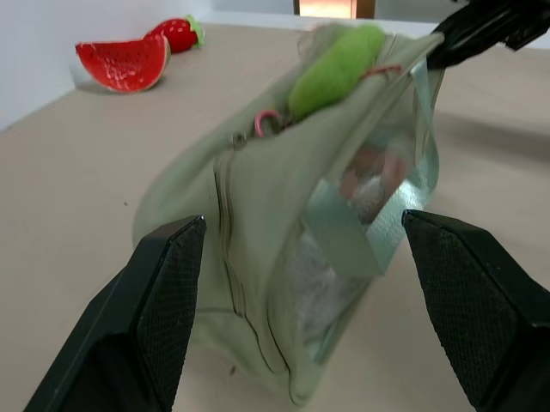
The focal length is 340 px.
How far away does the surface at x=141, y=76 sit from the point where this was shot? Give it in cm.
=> About 53.5 cm.
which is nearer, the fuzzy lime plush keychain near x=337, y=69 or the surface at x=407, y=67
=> The fuzzy lime plush keychain near x=337, y=69 is closer to the camera.
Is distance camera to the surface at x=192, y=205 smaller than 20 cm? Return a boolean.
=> true
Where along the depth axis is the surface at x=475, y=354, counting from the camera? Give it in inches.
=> About 2.7 in from the camera.
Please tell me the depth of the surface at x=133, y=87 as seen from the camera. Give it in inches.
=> Looks like 21.3 in.
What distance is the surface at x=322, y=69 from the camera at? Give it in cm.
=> 16.0 cm from the camera.
